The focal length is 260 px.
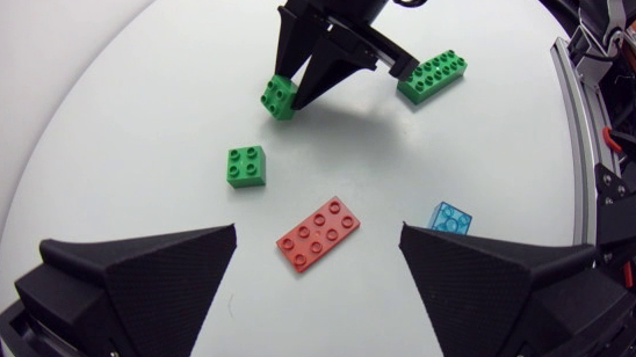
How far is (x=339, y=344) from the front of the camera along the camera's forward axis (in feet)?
0.584

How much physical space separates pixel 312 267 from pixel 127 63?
1.488 ft

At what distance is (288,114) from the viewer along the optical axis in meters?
0.238

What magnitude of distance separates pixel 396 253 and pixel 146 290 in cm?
18.9

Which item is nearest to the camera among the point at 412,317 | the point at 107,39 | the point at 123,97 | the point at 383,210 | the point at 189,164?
the point at 412,317

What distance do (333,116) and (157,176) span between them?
20.0cm

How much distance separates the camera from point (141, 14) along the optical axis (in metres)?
0.426

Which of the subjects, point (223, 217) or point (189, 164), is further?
point (189, 164)

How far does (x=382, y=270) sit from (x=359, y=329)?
0.171 ft

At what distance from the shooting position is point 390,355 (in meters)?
0.171

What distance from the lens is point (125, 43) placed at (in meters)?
0.376

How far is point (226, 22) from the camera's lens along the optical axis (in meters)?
0.348

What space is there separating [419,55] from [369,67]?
0.481 ft

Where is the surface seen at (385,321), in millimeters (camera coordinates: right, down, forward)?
(54, 114, 183)

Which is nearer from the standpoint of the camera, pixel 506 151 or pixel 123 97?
pixel 506 151

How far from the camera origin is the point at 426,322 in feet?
0.584

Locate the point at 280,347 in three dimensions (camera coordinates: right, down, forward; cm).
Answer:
(-3.0, 13.7, 18.0)

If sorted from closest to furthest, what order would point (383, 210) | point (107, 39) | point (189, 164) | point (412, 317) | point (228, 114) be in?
point (412, 317)
point (383, 210)
point (189, 164)
point (228, 114)
point (107, 39)

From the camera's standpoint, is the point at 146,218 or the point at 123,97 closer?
the point at 146,218

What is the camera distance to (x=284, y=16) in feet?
0.658

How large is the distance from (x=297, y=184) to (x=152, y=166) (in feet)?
0.554

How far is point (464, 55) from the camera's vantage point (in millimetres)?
288

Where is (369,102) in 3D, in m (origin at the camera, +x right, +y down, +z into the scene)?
(0.054, -0.079, 0.263)
